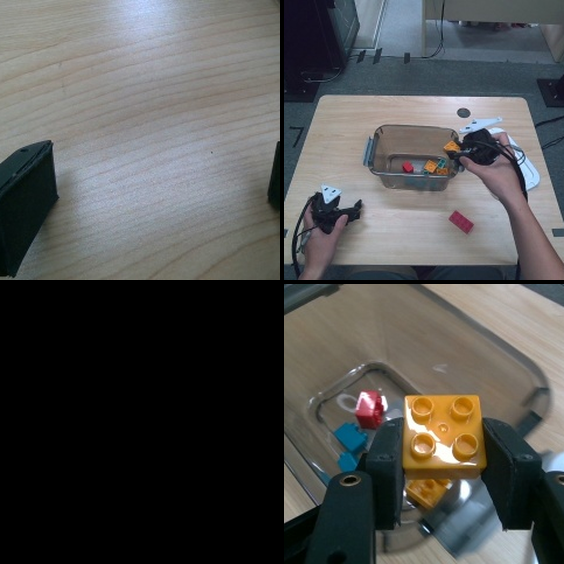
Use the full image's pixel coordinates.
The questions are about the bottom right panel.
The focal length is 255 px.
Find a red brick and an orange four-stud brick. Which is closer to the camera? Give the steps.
Red brick: at (370, 408), depth: about 27.0 cm
Orange four-stud brick: at (444, 437), depth: about 9.8 cm
Compare the depths: 9.8 < 27.0
Closer to the camera: orange four-stud brick
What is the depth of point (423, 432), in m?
0.094
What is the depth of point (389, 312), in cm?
26.6
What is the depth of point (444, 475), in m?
0.096
